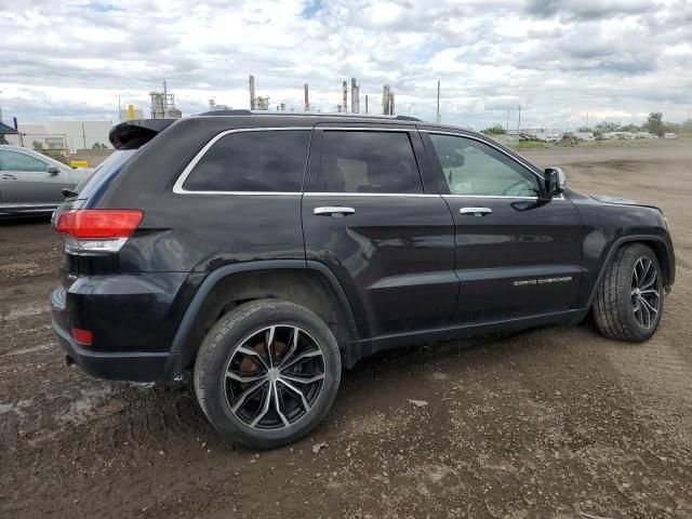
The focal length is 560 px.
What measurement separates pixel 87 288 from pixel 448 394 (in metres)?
2.31

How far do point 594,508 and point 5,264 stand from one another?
7.65 metres

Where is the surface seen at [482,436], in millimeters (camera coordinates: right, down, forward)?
(786, 1016, 3225)

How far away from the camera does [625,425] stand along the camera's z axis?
3314 mm

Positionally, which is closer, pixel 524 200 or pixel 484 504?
pixel 484 504

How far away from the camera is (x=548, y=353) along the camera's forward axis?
4.42 meters

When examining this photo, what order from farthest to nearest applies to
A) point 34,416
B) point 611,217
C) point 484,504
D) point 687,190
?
point 687,190 → point 611,217 → point 34,416 → point 484,504

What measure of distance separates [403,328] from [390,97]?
22807mm

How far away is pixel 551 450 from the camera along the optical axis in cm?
307

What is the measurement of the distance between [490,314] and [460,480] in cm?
136

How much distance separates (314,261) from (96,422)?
1685mm

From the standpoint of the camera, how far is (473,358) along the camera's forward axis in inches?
170

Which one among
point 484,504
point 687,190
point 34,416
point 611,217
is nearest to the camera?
point 484,504

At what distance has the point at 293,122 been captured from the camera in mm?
3371

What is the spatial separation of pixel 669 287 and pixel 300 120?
358cm

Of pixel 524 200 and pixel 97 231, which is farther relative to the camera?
pixel 524 200

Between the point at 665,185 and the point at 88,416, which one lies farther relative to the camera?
the point at 665,185

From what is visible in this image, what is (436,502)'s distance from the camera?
8.75 ft

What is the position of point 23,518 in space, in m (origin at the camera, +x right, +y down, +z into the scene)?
(-1.48, 1.18, 2.57)

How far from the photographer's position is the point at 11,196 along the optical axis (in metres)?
10.3

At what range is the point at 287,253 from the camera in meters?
3.08

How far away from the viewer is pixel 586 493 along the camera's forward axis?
2.71 metres

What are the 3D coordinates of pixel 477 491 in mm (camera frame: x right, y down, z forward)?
(642, 1133, 2742)
